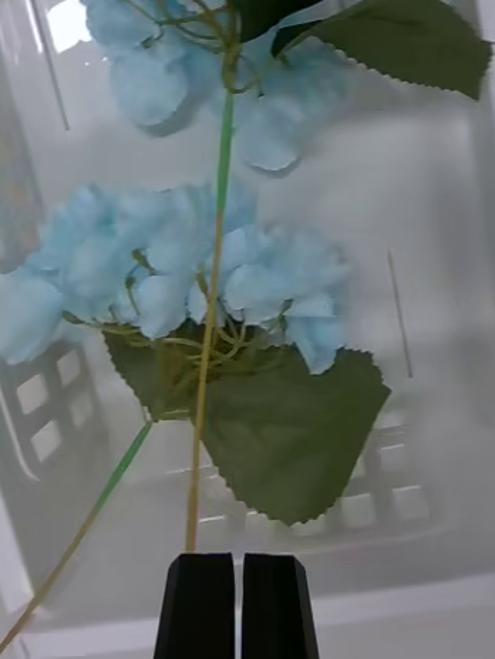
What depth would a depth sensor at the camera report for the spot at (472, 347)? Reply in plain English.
The spot at (472, 347) sits about 31.6 cm away.
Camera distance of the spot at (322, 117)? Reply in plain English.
Depth: 29.0 cm.
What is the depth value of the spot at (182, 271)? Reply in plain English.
Depth: 23.1 cm.
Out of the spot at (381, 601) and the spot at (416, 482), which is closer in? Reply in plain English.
The spot at (381, 601).
